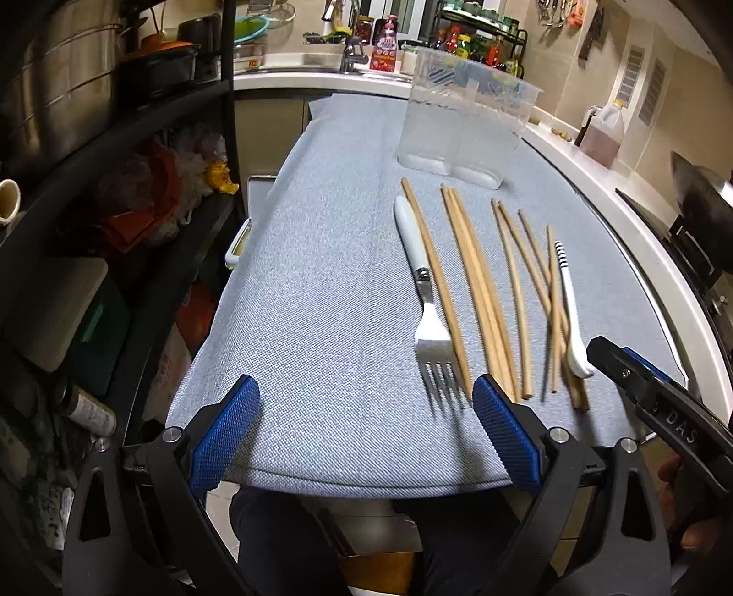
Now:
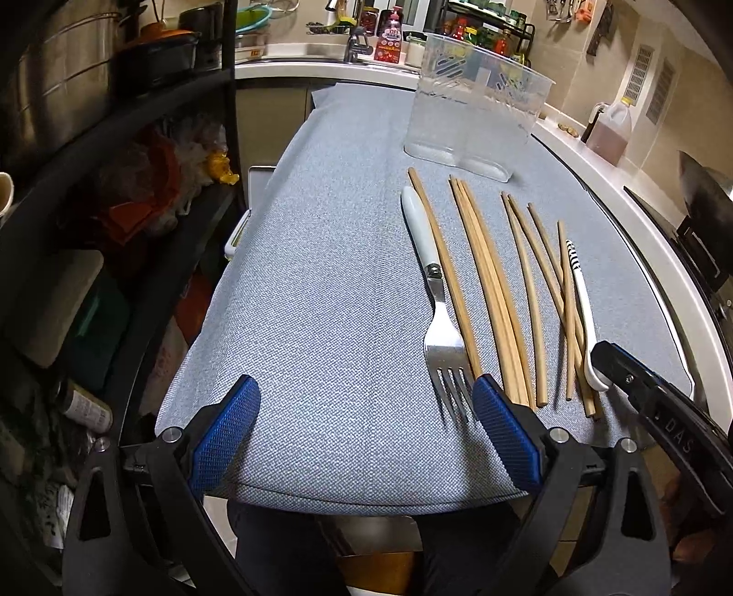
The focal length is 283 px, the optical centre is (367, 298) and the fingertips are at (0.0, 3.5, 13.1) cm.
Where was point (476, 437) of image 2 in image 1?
[465, 427]
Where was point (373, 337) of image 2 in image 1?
[367, 334]
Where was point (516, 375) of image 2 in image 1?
[502, 369]
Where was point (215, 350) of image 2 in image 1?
[223, 348]
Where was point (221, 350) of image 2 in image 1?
[228, 347]
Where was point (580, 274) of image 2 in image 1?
[568, 274]
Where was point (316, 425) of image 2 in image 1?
[316, 412]
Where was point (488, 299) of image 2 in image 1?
[475, 300]
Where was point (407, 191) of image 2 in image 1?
[399, 201]
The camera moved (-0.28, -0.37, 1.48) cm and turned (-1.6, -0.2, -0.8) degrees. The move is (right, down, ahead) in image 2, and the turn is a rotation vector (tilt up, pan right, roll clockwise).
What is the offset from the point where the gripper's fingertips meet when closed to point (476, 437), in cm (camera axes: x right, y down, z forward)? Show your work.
In image 1: (465, 427)
Lens distortion: too large to triangulate
Estimated depth ≈ 11.6 cm
Right of the camera ≈ 5.2 cm
Down from the camera ≈ 6.6 cm
Offset = (right, down, depth) − fingertips = (5.2, 6.6, 11.6) − (0.0, 3.5, 13.1) = (5.2, 3.1, -1.5) cm
Between the fingers? no
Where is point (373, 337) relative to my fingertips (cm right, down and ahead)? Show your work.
In image 1: (367, 334)
Lens distortion: small
Without the rotation = (367, 334) rotated by (1.6, 0.2, 0.8) degrees = (368, 326)
Disparity in y = 326 − 337 = -11 px
Pixels from centre = 326 − 298 = 28 px
Depth = (focal length × move down − pixels from centre × move ahead) ÷ disparity = (283 × (-0.37) − 28 × 1.48) ÷ (-11) = (-104.71 − 41.44) ÷ (-11) = -146.15 ÷ (-11) = 13.3 cm
Right of the camera = (x − centre x) × depth ÷ focal length = (373 − 367) × 13.3 ÷ 283 = 0.3 cm
Down from the camera = (y − centre y) × depth ÷ focal length = (337 − 298) × 13.3 ÷ 283 = 1.8 cm
Offset = (right, down, depth) − fingertips = (0.3, 1.8, 13.3) − (0.0, 3.5, 13.1) = (0.3, -1.7, 0.2) cm
Between the fingers? maybe
